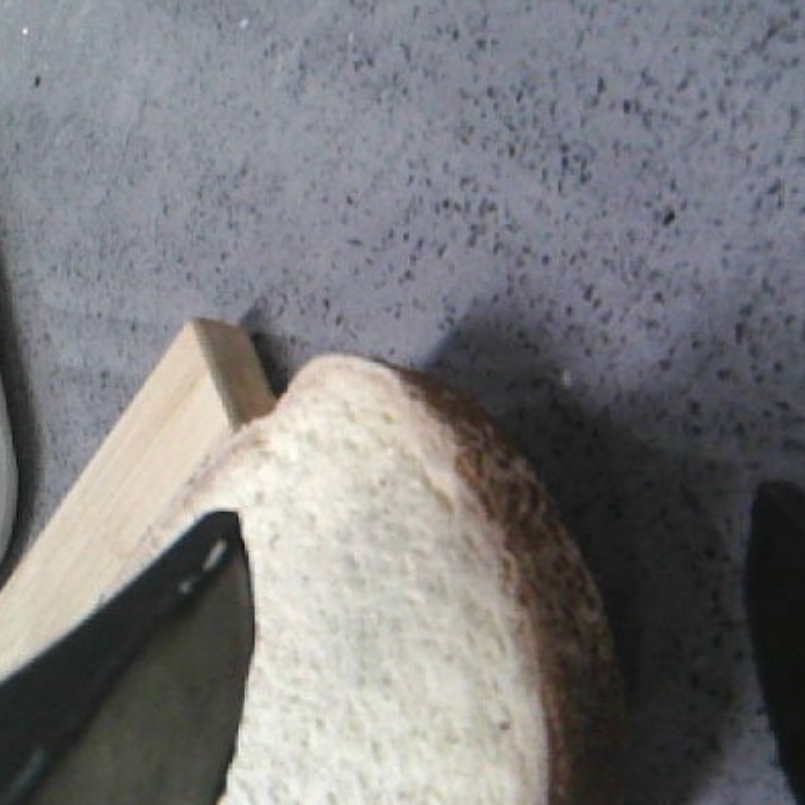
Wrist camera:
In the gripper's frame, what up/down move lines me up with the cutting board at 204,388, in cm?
3.3 cm down.
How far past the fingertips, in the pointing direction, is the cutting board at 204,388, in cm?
About 11.9 cm.
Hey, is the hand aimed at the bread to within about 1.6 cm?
Nope.
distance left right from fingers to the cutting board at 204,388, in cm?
7.1 cm to the left.
